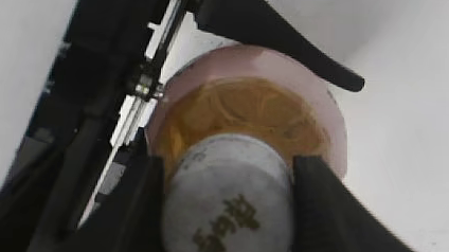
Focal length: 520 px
**Question:** What's the spacing between the jaw tips and the small grey cap seen at (227, 210)?
**Answer:** That's about 1.6 cm.

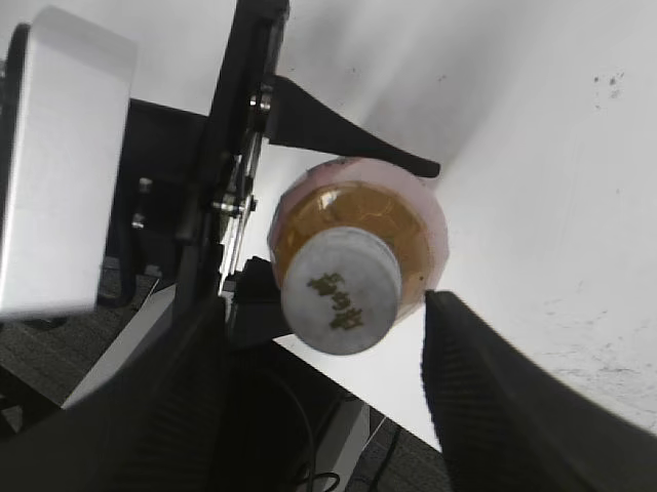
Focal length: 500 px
**Question:** What's the spacing between the jaw tips and the cap seen at (339, 290)?
**Answer:** That's about 1.1 cm.

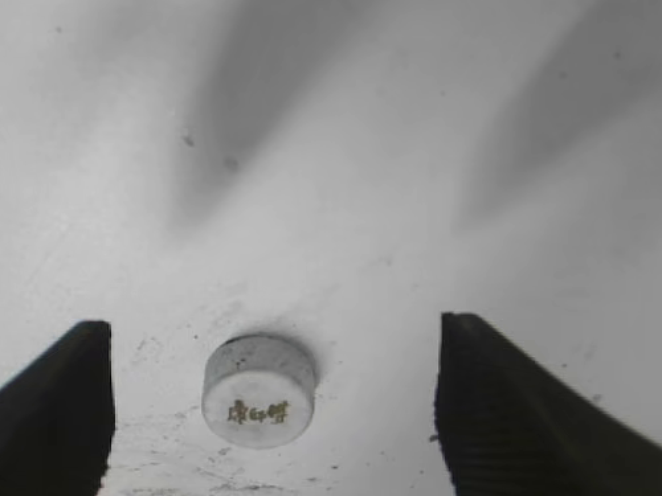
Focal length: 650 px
**Question:** What's the spacing between the jaw tips and the cap seen at (261, 392)?
**Answer:** That's about 4.5 cm.

